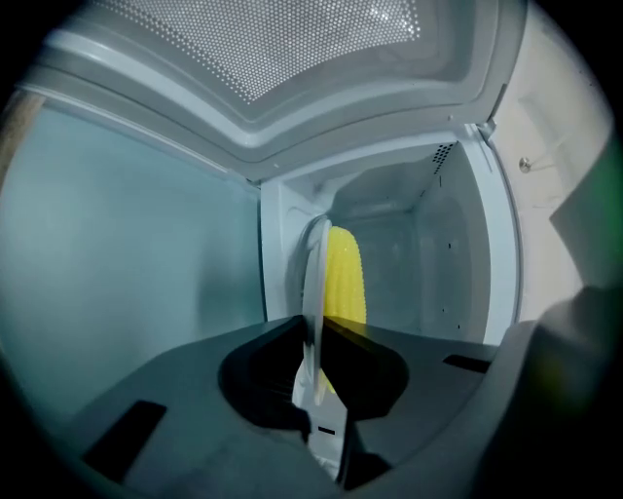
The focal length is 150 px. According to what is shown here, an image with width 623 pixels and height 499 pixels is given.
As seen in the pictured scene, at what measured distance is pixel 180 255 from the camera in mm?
94

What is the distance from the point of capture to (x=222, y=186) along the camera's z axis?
133 mm

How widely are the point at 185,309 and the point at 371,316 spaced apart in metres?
0.352

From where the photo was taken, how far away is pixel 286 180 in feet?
0.500

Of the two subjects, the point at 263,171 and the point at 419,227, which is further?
the point at 419,227

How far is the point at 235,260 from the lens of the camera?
0.462 ft

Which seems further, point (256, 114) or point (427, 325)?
point (427, 325)

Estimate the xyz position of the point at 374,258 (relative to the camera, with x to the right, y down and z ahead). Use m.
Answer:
(0.147, 0.026, 0.324)

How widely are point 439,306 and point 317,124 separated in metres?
0.325

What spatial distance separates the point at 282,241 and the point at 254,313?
0.088m

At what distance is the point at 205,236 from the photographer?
11.5 cm

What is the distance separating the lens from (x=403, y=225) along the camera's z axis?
0.989 ft

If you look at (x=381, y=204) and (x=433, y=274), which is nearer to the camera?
(x=433, y=274)

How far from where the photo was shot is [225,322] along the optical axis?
120mm

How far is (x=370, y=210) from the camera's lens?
30.7cm

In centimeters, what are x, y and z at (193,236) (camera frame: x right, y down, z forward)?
(-9.9, -0.9, 10.5)

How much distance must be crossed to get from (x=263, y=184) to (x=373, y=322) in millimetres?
360
